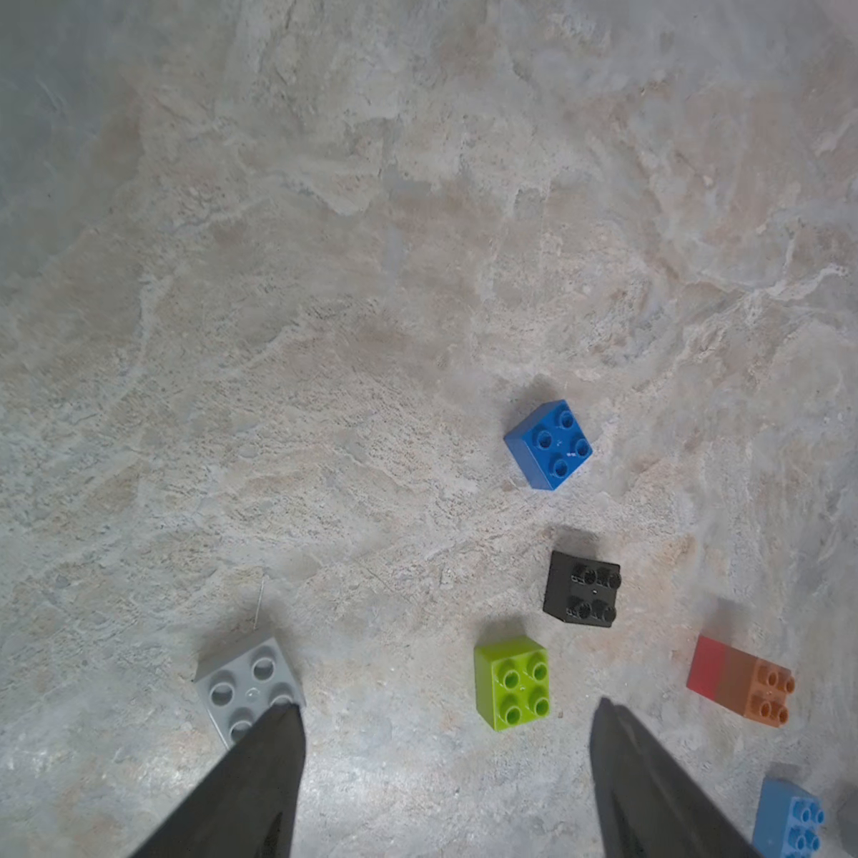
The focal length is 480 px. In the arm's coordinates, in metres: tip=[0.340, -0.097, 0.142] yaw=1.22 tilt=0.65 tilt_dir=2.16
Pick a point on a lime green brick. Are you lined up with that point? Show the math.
Lime green brick: pixel (514, 663)
Spot straight below the gripper: (332, 585)
Offset right in the image ≈ 0.081 m
Offset up in the image ≈ -0.038 m
Image right, in the arm's axes = (cos(yaw), sin(yaw)) = (cos(1.22), sin(1.22)) = (0.344, 0.939)
Image up, in the arm's axes = (-sin(yaw), cos(yaw)) = (-0.939, 0.344)
Move = offset right × image right + offset up × image up = 0.081 × (0.344, 0.939) + (-0.038) × (-0.939, 0.344) = (0.064, 0.063) m
New position = tip + move = (0.340, -0.097) + (0.064, 0.063) = (0.404, -0.034) m
Distance to move = √(0.064² + 0.063²) = 0.090 m
Lined up (within 0.02 m)? 0.090 ≥ 0.02, so no
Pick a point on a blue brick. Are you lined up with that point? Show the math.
Blue brick: pixel (548, 442)
Spot straight below the gripper: (332, 585)
Offset right in the image ≈ 0.099 m
Offset up in the image ≈ 0.059 m
Image right, in the arm's axes = (cos(yaw), sin(yaw)) = (cos(1.22), sin(1.22)) = (0.344, 0.939)
Image up, in the arm's axes = (-sin(yaw), cos(yaw)) = (-0.939, 0.344)
Move = offset right × image right + offset up × image up = 0.099 × (0.344, 0.939) + 0.059 × (-0.939, 0.344) = (-0.021, 0.113) m
New position = tip + move = (0.340, -0.097) + (-0.021, 0.113) = (0.319, 0.016) m
Distance to move = √((-0.021)² + 0.113²) = 0.115 m
Lined up (within 0.02 m)? 0.115 ≥ 0.02, so no
